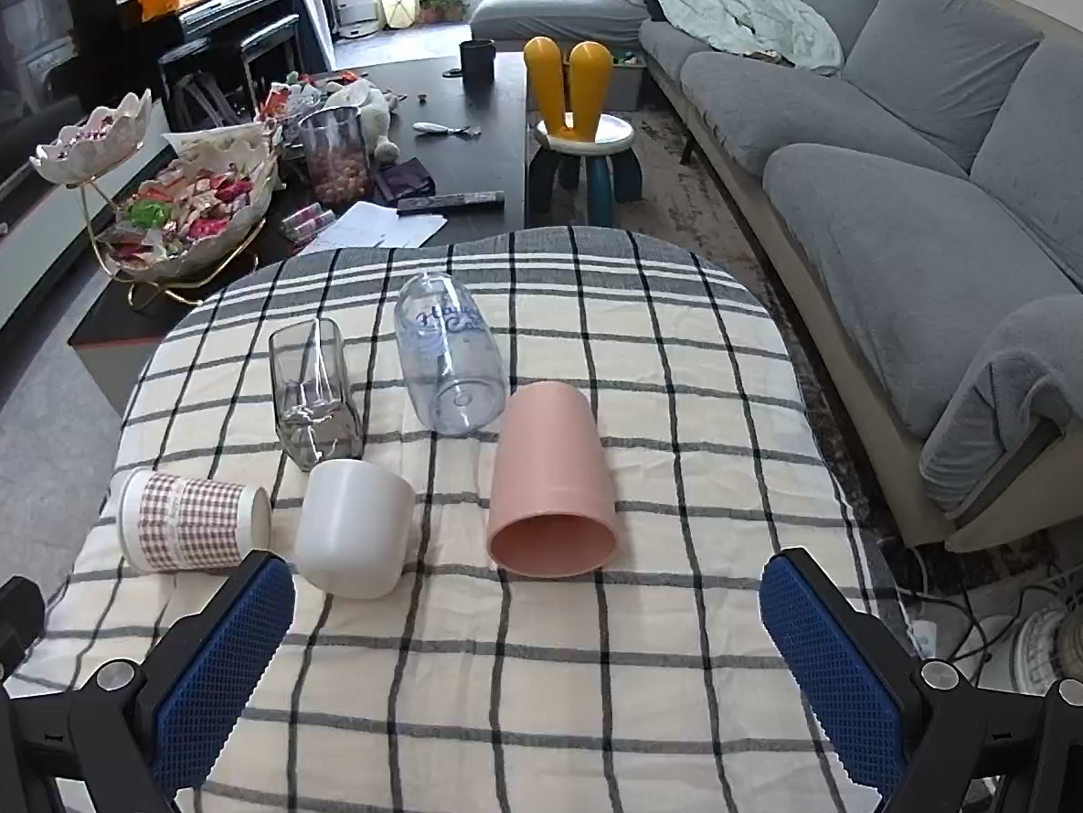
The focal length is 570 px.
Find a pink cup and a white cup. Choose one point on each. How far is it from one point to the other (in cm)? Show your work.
Pink cup: at (551, 509), depth ≈ 28.1 cm
White cup: at (353, 534), depth ≈ 29.3 cm
Difference in the image plane ≈ 11.0 cm
Depth difference = 29.3 - 28.1 = 1.2 cm
Total distance = sqrt(difference in the image plane^2 + depth difference^2) = sqrt(11.0^2 + 1.2^2) = 11.1 cm
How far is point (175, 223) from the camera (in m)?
0.66
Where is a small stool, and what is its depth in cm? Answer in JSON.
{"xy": [607, 155], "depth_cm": 135.5}
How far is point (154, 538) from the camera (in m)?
0.29
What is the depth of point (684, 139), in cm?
192.8
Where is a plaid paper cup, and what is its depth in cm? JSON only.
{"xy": [175, 522], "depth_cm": 29.2}
